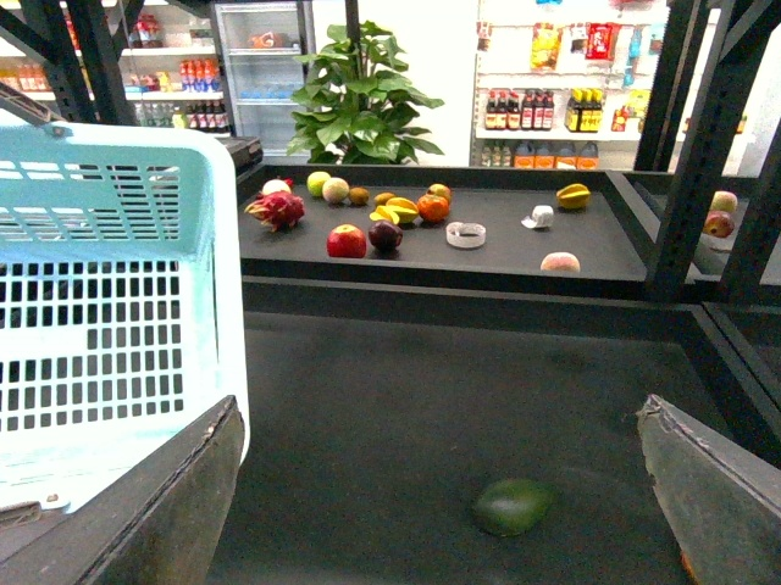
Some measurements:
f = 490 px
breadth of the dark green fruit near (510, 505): 7.8cm
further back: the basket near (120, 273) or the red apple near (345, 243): The red apple
